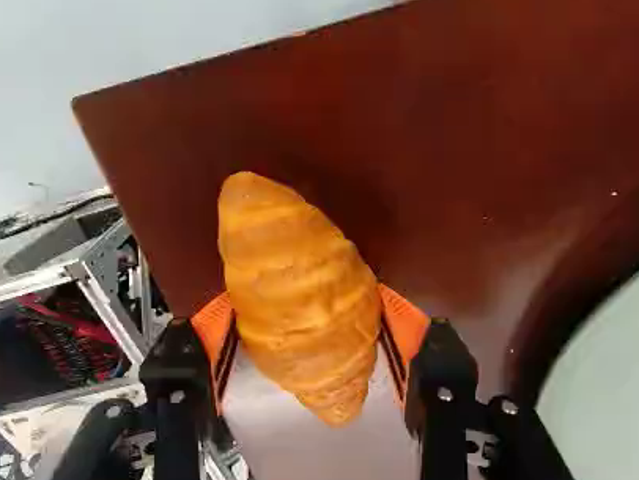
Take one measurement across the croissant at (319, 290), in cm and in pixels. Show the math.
Actual size ≈ 6.3 cm
Endpoints: (236, 312), (373, 276)
Size in the image = sqrt((373 - 236)^2 + (312 - 276)^2) = 142 px
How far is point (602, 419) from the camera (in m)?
0.236
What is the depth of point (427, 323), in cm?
15.4
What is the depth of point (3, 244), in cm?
61.8
